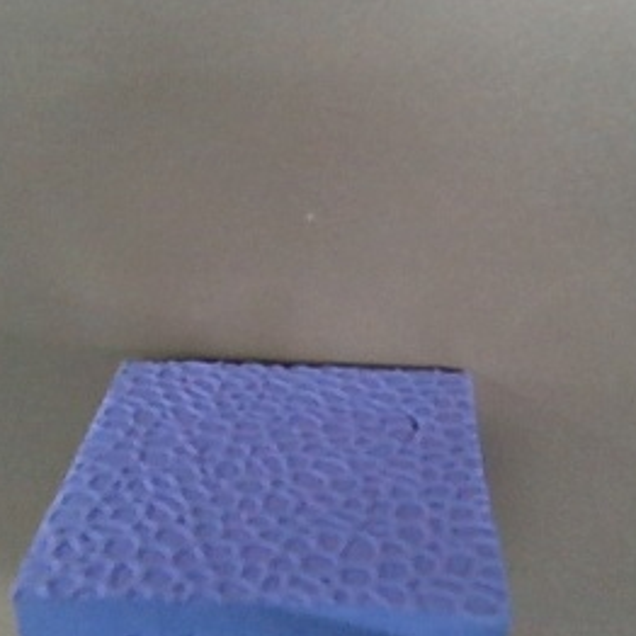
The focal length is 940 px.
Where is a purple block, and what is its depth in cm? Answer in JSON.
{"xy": [265, 608], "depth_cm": 10.5}
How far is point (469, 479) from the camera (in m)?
0.129
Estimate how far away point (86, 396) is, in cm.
16.9
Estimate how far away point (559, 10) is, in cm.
12.6
